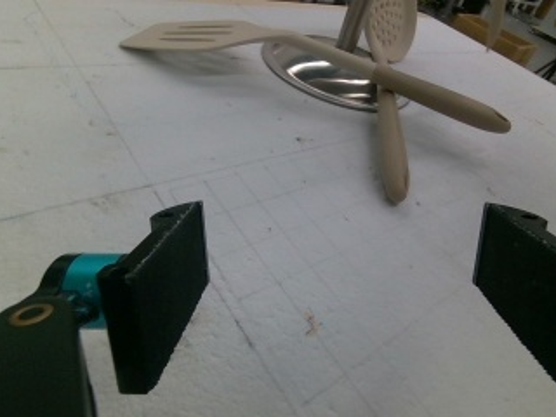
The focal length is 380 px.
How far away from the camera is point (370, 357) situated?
0.493 ft

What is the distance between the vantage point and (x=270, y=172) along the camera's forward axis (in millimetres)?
222

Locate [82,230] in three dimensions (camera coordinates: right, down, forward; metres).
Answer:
(-0.082, 0.009, 0.165)

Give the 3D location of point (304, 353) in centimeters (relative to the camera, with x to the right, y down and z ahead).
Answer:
(1.1, 5.6, 14.6)

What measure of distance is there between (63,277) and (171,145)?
0.498 ft

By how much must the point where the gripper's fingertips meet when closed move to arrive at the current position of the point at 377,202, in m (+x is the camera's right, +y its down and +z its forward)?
(0.042, -0.010, 0.114)

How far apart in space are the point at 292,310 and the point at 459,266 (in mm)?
103

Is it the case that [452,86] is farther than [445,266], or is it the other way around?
[452,86]

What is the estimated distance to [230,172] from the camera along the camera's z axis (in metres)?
0.21

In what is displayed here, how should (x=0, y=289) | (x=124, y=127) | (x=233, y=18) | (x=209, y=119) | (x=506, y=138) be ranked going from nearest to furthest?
(x=0, y=289) < (x=124, y=127) < (x=209, y=119) < (x=506, y=138) < (x=233, y=18)

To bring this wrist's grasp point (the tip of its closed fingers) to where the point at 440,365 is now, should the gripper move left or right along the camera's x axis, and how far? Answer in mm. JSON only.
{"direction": "right", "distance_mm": 50}

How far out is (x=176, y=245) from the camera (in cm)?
8.5

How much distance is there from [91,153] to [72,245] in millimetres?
62

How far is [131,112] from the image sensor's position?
0.23 meters

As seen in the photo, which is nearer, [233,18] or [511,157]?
[511,157]

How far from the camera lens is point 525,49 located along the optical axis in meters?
1.82

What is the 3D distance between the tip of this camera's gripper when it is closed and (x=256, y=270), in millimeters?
68

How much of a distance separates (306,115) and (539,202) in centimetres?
18.9

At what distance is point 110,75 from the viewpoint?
25.9 centimetres

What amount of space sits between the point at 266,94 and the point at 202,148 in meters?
0.09

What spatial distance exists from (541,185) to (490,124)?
73mm

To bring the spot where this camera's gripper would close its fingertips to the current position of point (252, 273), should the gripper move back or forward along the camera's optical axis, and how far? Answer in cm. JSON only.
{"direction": "forward", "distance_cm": 5.6}

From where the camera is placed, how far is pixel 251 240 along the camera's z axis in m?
0.18

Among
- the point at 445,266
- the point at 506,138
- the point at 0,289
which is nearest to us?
the point at 0,289

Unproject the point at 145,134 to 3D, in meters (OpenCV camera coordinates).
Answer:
(-0.076, -0.042, 0.221)

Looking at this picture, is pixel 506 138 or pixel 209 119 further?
pixel 506 138

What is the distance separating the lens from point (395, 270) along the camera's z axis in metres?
0.19
